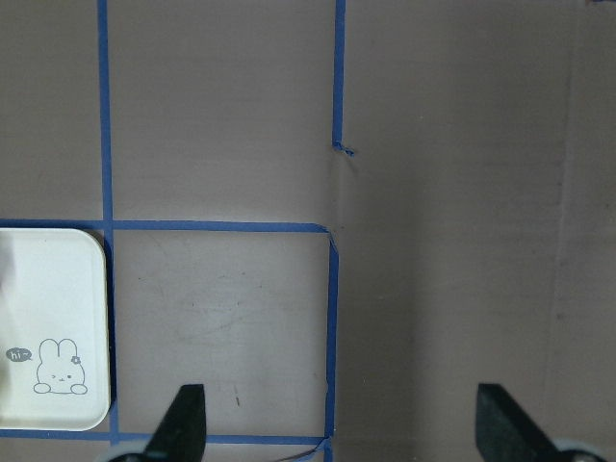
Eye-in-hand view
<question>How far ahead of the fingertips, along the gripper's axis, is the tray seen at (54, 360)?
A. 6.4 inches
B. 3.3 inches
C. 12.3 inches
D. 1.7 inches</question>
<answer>C. 12.3 inches</answer>
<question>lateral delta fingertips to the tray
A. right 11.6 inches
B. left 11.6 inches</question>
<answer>B. left 11.6 inches</answer>
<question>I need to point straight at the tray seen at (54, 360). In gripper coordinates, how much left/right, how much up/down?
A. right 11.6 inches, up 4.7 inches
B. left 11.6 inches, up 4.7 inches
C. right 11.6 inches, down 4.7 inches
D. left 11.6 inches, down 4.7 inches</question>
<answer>D. left 11.6 inches, down 4.7 inches</answer>
